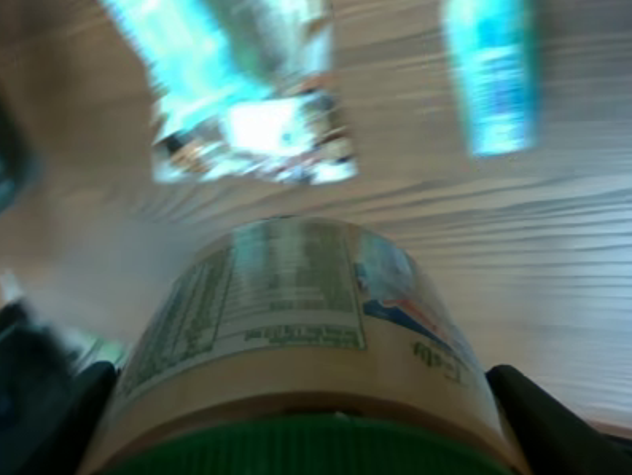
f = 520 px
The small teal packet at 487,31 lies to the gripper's right.
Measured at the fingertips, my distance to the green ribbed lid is 40 mm.
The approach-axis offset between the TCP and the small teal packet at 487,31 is 149 mm.
